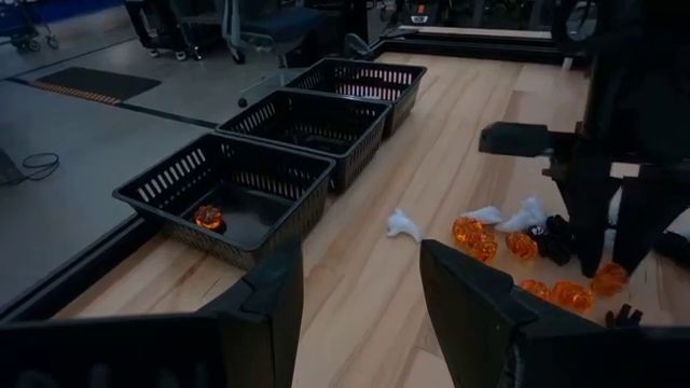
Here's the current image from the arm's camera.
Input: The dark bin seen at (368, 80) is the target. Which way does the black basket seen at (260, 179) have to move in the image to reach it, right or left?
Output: right
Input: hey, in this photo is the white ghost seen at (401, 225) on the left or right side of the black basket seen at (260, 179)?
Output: right
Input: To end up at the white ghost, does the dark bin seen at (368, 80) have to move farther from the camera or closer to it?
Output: closer
